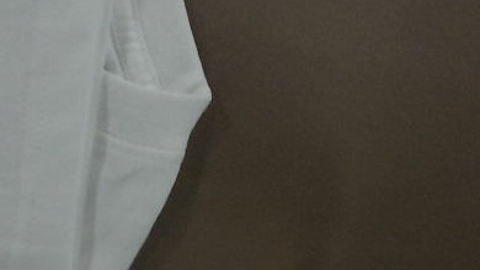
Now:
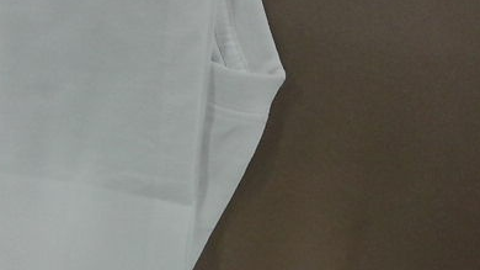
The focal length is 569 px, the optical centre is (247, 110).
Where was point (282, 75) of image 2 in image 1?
[206, 96]
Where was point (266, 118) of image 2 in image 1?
[182, 155]
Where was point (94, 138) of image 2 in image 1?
out of view
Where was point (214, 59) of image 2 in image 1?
[109, 68]
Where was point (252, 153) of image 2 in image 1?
[162, 205]
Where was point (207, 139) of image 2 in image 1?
[95, 185]
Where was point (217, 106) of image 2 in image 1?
[111, 136]
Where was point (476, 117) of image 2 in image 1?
[451, 157]
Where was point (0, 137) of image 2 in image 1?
out of view
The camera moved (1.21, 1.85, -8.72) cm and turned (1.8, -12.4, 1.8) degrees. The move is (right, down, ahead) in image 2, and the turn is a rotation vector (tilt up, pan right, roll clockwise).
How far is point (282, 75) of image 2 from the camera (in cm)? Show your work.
Match in image 1: (206, 96)
Lens distortion: small
Without the rotation = (206, 96) rotated by (-1.8, 12.4, -1.8) degrees = (330, 113)
Shift in x = 330 - 282 = 48 px
Pixels from centre = 330 - 247 = 83 px
Depth = (focal length · move right - pixels from centre · move ahead) / shift = (569 · 1.21 - 83 · (-8.72)) / 48 = (688.49 - (-723.76)) / 48 = 1412.25 / 48 = 29.4 cm
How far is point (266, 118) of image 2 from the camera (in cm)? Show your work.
Match in image 1: (182, 155)
Lens distortion: small
Without the rotation = (182, 155) rotated by (-1.8, 12.4, -1.8) degrees = (307, 173)
Shift in y = 173 - 118 = 55 px
Pixels from centre = 173 - 110 = 63 px
Depth = (focal length · move down - pixels from centre · move ahead) / shift = (569 · 1.85 - 63 · (-8.72)) / 55 = (1052.65 - (-549.36)) / 55 = 1602.01 / 55 = 29.1 cm
